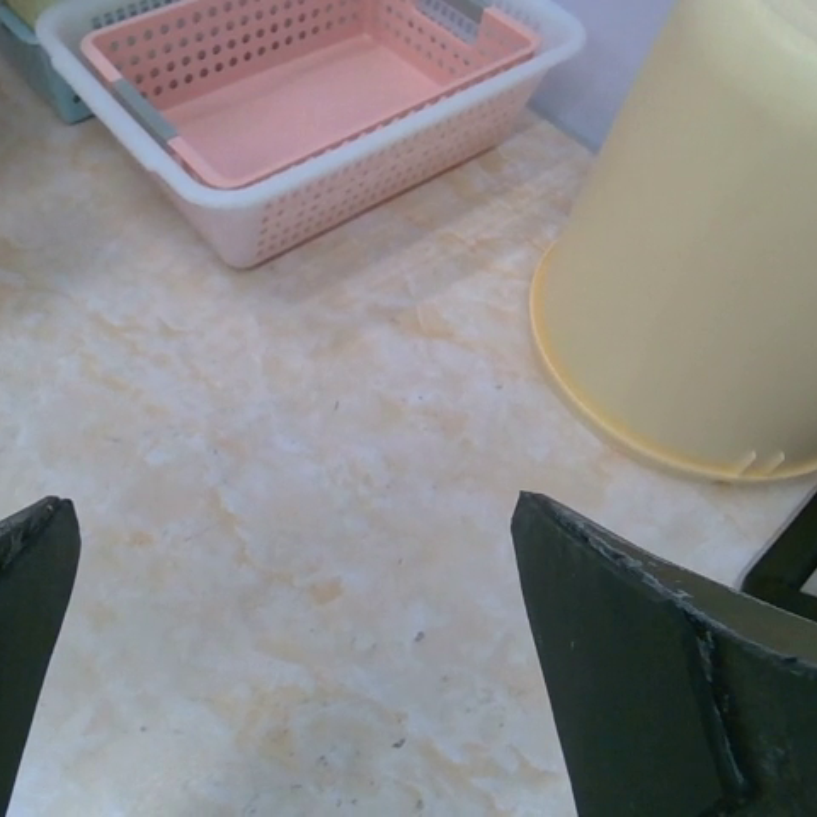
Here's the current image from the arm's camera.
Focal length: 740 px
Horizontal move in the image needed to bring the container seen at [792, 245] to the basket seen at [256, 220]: left.
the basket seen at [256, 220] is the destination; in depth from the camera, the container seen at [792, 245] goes farther
